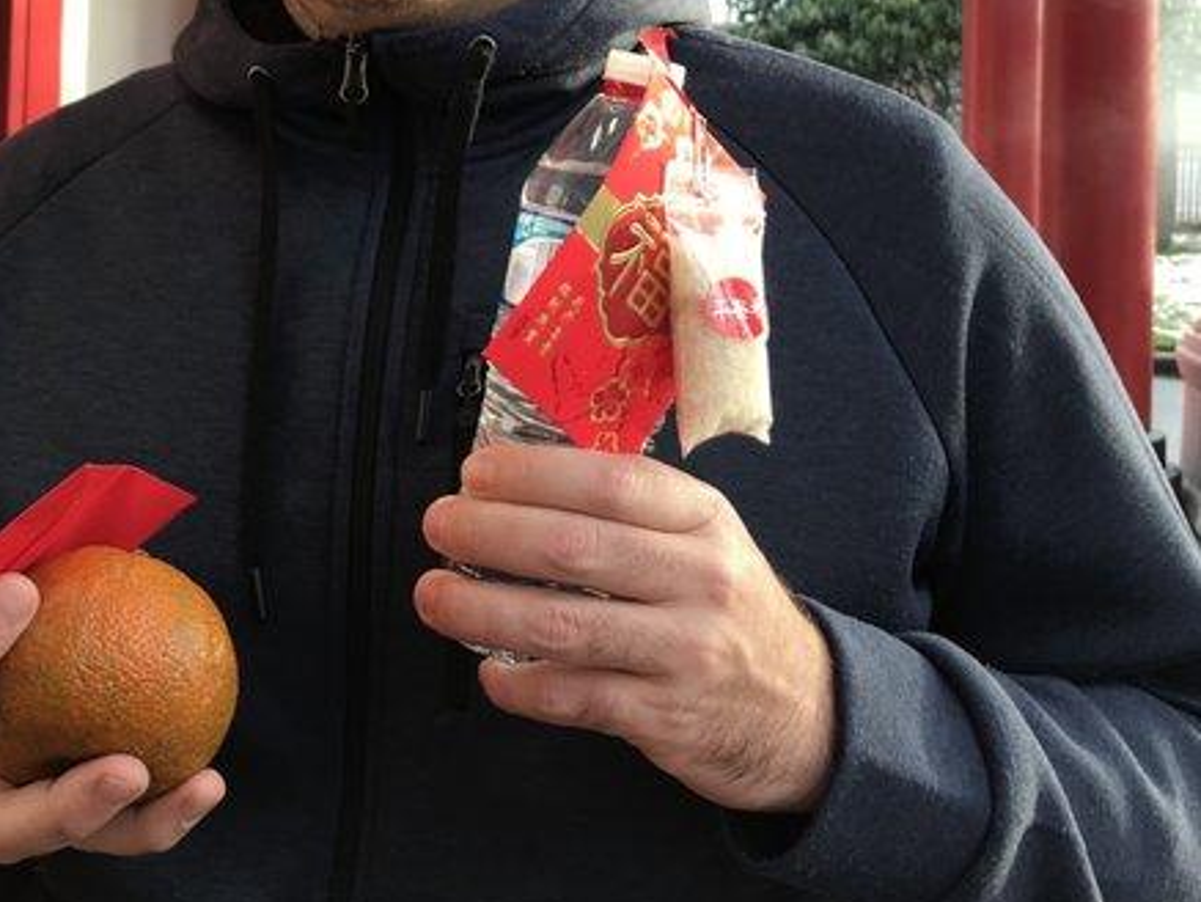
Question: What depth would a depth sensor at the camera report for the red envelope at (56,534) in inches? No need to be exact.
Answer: 31 inches

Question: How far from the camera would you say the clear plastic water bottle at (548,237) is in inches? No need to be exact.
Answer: 30 inches

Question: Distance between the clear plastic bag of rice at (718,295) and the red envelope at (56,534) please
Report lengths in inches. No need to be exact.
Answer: 9 inches

